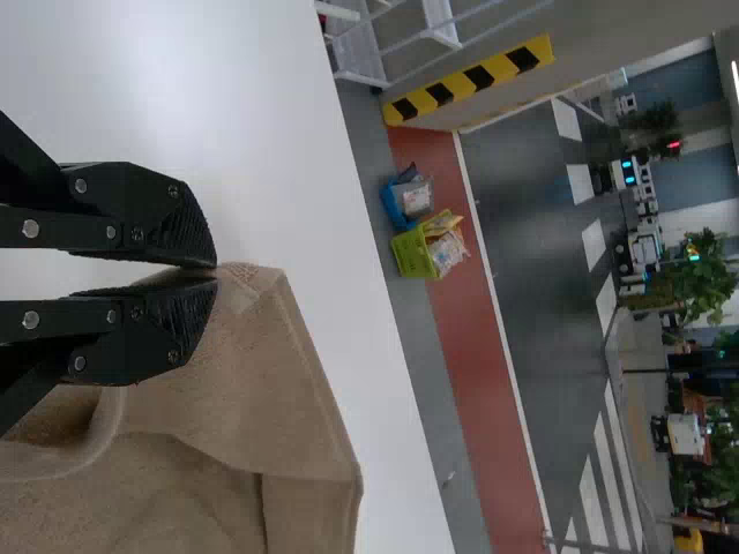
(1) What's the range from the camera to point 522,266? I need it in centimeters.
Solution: The depth is 368.6 cm.
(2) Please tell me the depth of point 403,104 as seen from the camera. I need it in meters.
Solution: Point 403,104 sits about 2.154 m away.
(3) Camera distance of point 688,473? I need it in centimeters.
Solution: Somewhere near 877.3 cm.
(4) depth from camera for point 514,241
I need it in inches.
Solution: It's about 142.6 in away.
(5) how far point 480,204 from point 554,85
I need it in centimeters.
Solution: Roughly 98.7 cm in a straight line.
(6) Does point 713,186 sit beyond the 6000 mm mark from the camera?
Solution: yes
